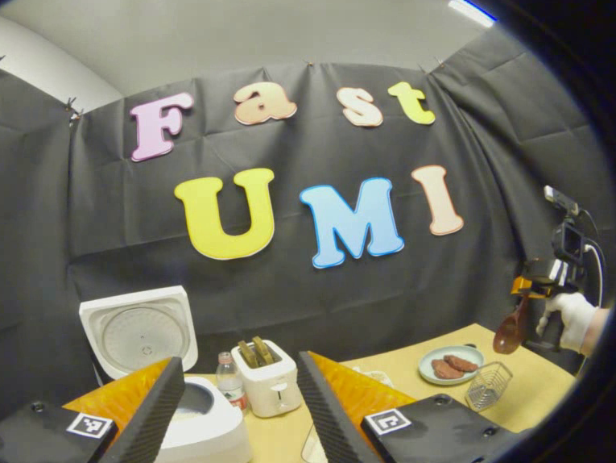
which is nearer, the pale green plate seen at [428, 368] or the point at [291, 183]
the pale green plate seen at [428, 368]
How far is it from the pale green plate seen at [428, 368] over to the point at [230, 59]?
around 2819mm
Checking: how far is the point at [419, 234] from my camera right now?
around 952mm
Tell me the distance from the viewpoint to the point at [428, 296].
around 937mm
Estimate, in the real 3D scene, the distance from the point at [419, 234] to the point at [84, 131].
around 1573mm
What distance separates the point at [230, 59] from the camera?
around 1864mm
